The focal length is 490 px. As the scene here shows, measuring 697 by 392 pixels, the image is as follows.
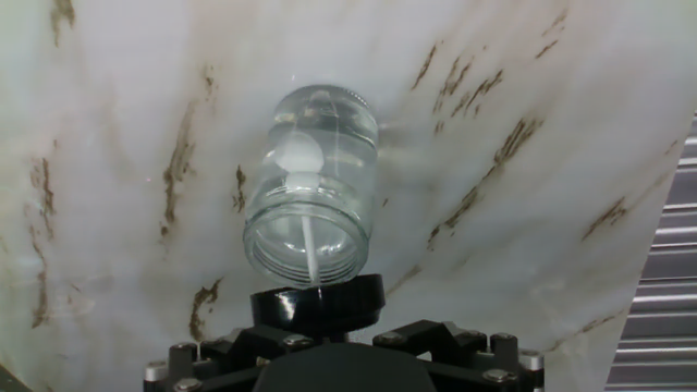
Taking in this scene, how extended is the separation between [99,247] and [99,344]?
0.508ft

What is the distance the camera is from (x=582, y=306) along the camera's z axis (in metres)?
0.407

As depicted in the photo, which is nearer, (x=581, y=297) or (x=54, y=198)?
(x=54, y=198)

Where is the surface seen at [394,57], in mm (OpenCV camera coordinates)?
(23, -73, 269)

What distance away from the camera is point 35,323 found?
47.5 centimetres

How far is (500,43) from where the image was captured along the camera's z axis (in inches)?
10.23

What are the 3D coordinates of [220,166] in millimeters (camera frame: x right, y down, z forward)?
(-88, -17, 329)

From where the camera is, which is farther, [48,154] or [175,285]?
[175,285]

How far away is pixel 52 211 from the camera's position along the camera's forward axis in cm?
37.1

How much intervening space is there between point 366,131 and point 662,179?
0.631 feet

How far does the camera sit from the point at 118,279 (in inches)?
16.59

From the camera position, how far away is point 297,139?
0.244 meters

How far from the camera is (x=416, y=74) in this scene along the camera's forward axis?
0.902 ft

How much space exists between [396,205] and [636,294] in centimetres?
21.4

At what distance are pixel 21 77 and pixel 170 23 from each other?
10.6 cm

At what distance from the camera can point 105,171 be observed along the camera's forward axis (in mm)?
340

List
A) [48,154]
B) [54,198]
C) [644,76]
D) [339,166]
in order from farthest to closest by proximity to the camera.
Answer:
1. [54,198]
2. [48,154]
3. [644,76]
4. [339,166]

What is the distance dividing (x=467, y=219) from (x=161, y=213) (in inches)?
8.80

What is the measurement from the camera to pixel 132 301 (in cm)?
44.2

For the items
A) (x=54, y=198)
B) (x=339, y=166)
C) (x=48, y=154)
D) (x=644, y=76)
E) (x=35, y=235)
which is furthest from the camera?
(x=35, y=235)

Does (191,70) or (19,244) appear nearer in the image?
(191,70)

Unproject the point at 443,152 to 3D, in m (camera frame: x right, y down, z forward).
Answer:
(0.058, -0.024, 0.311)

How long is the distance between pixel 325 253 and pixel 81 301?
0.323m
